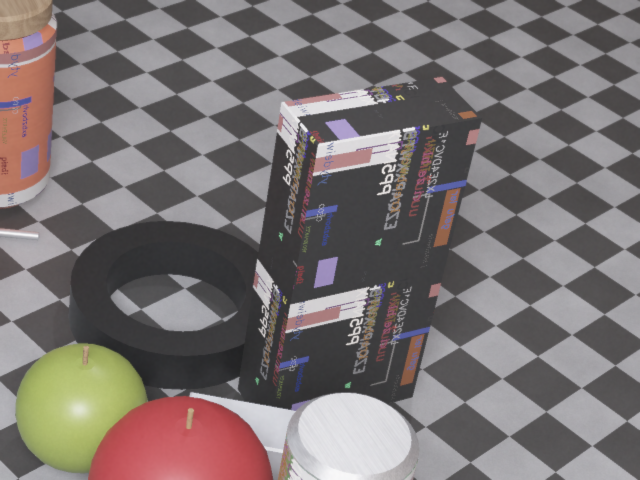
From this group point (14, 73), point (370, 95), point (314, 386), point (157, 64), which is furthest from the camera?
point (157, 64)

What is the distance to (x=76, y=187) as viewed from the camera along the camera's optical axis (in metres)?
0.921

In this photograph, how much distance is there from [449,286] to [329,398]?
0.299 metres

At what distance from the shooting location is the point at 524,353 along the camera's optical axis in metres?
0.859

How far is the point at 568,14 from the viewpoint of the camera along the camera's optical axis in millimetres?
1193

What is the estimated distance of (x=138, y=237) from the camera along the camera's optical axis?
33.55 inches

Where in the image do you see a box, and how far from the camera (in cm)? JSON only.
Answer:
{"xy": [355, 241], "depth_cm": 71.7}

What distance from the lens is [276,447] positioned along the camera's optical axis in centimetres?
73.2

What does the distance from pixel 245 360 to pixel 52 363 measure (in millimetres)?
111

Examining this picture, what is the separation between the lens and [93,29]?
42.14 inches

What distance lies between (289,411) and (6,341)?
0.534 feet

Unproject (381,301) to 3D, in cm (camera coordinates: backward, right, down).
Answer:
(-75.3, 3.1, 3.1)

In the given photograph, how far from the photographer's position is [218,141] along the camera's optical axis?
0.982 metres

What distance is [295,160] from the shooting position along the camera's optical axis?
27.16 inches

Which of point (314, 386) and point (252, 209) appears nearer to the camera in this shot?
point (314, 386)

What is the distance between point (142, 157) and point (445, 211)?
0.929 ft

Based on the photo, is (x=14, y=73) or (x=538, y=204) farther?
(x=538, y=204)

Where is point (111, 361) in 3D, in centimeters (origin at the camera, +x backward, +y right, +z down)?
(-72.2, -9.9, 5.8)
